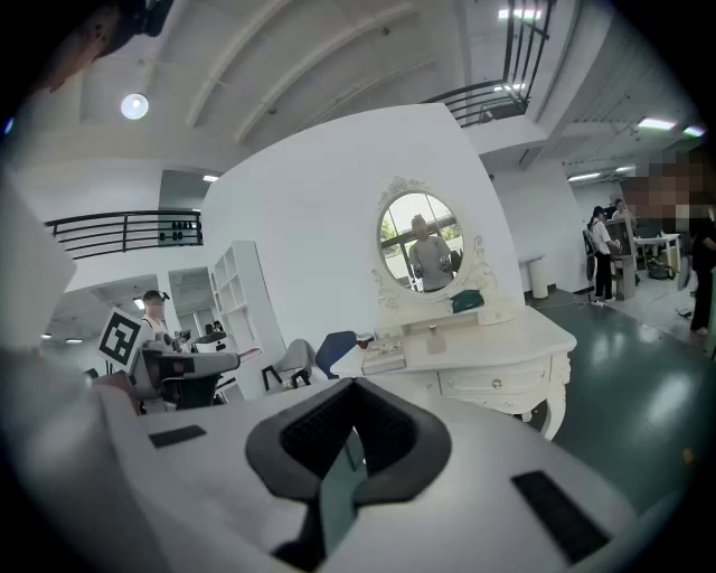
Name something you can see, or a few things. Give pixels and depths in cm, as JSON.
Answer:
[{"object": "container", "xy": [436, 343], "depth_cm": 61.9}]

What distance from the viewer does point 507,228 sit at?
0.64m

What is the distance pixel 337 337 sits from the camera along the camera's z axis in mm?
1262

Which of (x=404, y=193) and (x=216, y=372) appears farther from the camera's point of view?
(x=404, y=193)

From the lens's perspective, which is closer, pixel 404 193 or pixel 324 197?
pixel 404 193

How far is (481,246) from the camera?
2.335 feet

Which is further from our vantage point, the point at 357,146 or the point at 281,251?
the point at 281,251

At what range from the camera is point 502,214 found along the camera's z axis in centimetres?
64.1

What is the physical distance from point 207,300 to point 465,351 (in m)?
3.69

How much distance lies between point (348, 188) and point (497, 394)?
1.30m

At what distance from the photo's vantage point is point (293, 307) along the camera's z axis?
4.872 feet

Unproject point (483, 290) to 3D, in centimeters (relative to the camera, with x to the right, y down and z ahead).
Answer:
(61.9, -0.3, 72.8)

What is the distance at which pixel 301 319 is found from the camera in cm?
146.2

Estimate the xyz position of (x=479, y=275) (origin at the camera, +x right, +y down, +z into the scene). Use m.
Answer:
(0.596, -0.075, 0.733)

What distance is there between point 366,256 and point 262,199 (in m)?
1.33

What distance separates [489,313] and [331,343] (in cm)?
105.6

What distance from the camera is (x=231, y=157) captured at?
6.210ft

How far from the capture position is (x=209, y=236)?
7.427 ft
